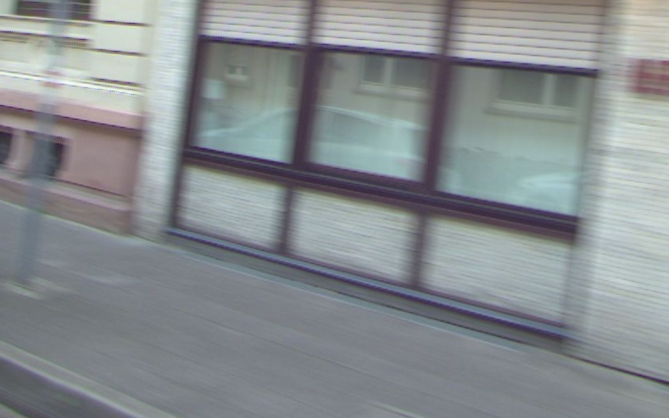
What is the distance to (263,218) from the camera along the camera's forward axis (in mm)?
6873

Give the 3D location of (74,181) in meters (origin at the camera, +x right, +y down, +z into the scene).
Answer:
(-2.41, -0.26, 7.95)

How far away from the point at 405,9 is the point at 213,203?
7.66ft

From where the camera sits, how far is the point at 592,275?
17.1ft

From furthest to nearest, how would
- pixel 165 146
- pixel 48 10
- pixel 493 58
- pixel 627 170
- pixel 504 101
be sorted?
pixel 48 10
pixel 165 146
pixel 504 101
pixel 493 58
pixel 627 170

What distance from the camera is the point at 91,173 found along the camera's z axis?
783 cm

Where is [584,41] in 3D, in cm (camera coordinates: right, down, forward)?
(165, -106, 535)

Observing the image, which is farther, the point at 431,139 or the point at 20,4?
the point at 20,4

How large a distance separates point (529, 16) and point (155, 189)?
11.9ft

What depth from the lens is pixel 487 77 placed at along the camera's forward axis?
6185 mm

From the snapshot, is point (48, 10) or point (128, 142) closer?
point (128, 142)

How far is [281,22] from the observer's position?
6.72 metres

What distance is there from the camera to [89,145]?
7.85 meters

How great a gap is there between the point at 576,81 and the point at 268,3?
259 centimetres

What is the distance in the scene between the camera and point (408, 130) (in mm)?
6583

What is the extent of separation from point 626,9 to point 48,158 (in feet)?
19.6

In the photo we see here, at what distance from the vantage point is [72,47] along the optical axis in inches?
317

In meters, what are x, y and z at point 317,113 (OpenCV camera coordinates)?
(-0.13, -0.73, 6.59)

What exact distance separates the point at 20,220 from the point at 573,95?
4878 mm

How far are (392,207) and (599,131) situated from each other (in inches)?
64.7

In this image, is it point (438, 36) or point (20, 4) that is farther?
point (20, 4)

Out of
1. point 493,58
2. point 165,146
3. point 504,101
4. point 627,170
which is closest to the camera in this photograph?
point 627,170

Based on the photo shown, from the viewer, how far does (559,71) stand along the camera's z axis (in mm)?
5436
